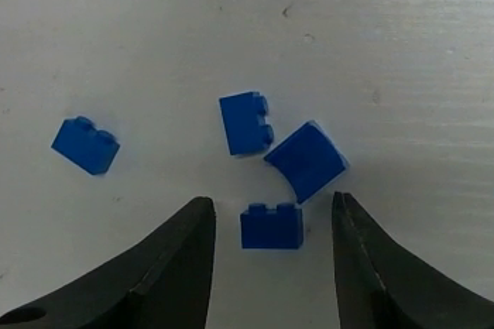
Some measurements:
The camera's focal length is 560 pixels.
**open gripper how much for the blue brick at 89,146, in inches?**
0.5

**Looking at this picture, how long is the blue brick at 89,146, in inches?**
0.7

